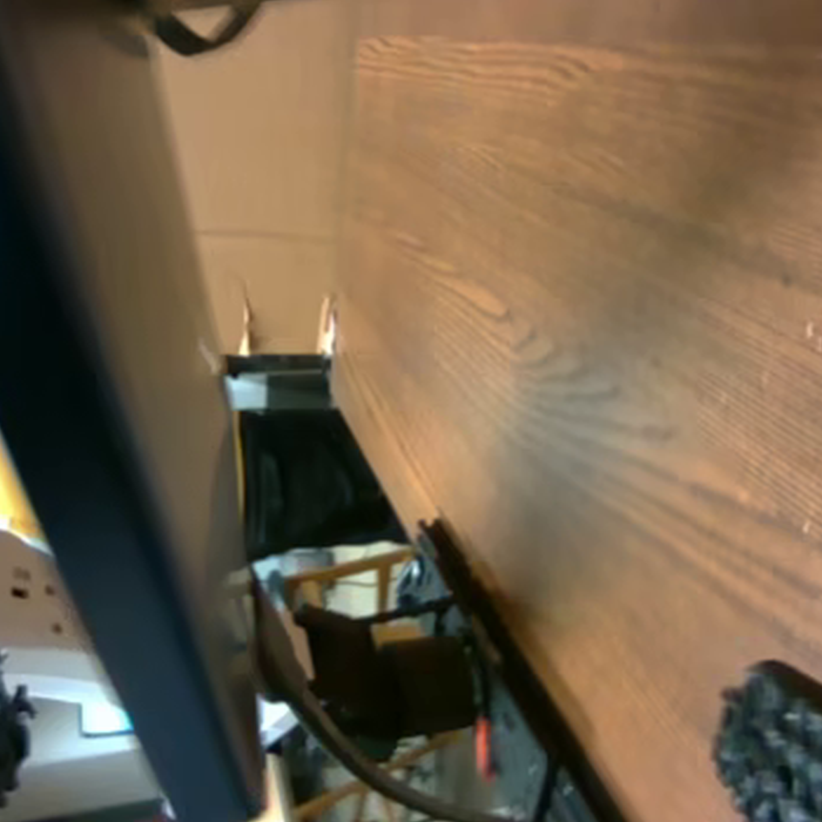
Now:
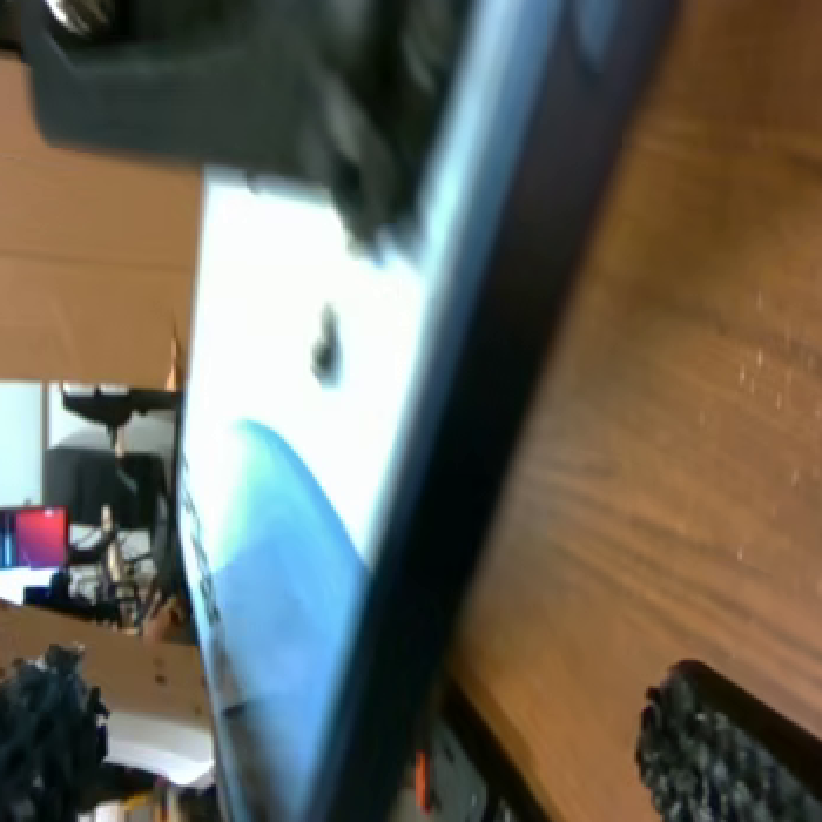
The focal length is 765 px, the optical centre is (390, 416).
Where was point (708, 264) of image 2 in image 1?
[771, 206]
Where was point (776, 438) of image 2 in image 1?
out of view
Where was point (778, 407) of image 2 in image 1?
out of view
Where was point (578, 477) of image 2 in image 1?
[636, 441]
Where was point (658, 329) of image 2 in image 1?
[718, 280]
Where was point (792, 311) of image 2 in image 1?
out of view
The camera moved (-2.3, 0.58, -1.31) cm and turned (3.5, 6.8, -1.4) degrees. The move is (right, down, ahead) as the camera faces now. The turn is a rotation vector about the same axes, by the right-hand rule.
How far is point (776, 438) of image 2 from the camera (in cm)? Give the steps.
In image 1: out of view, so can't triangulate
Estimated depth ≈ 29.5 cm
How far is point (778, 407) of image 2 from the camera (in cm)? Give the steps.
In image 1: out of view, so can't triangulate
Estimated depth ≈ 29.4 cm
